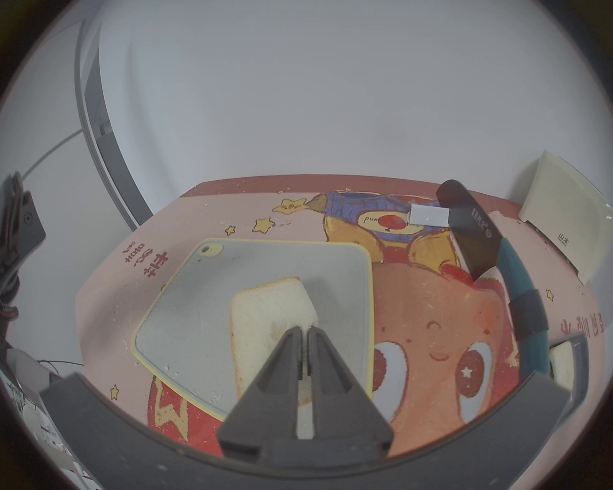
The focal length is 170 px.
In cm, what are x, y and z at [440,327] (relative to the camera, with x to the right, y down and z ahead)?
(11.7, 7.2, 11.1)

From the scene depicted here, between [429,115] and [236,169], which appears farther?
[236,169]

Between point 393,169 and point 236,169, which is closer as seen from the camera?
point 393,169

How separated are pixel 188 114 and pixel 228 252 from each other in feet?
1.847

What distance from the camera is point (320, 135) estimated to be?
0.342m

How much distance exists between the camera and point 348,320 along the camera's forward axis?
132 millimetres

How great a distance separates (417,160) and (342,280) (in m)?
0.329

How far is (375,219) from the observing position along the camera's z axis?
236 millimetres

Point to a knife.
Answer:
[479, 232]

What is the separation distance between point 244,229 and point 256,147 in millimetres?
293

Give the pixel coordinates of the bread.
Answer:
(269, 318)

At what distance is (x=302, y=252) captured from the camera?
0.202 m

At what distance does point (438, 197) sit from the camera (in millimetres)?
217

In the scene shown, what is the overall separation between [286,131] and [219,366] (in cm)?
45.8

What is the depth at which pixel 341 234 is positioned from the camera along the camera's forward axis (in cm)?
22.1

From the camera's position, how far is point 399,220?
22.5 cm

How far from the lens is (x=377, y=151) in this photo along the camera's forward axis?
12.59 inches

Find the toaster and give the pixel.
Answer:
(567, 213)

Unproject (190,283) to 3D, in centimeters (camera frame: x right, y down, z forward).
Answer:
(-15.1, 5.0, 18.8)

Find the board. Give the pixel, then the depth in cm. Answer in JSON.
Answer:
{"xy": [192, 307], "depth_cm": 16.0}

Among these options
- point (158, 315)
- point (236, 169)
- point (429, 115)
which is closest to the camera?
point (158, 315)
